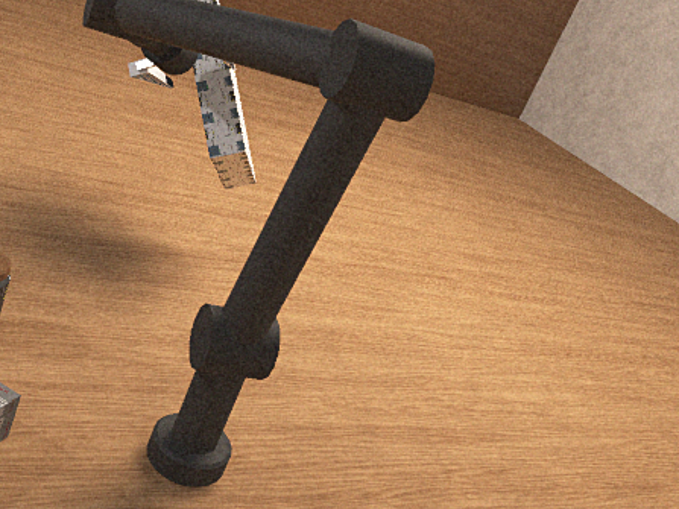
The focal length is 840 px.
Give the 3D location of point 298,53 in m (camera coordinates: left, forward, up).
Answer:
(0.040, 0.814, 0.196)

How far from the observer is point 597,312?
2162 millimetres

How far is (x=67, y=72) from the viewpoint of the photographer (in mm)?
2177

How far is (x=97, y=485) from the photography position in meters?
0.938

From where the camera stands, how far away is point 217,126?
1.283 metres

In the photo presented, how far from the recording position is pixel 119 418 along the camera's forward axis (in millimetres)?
1051

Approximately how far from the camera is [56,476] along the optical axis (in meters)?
0.925

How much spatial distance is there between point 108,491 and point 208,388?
0.156 metres

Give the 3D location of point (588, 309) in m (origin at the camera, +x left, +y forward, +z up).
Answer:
(-0.630, 2.154, -0.136)

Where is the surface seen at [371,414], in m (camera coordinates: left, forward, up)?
(-0.048, 1.299, -0.243)

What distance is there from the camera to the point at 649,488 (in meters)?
1.447

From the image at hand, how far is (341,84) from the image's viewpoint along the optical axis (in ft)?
2.469

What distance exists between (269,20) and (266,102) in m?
1.875

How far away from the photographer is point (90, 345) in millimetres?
1161
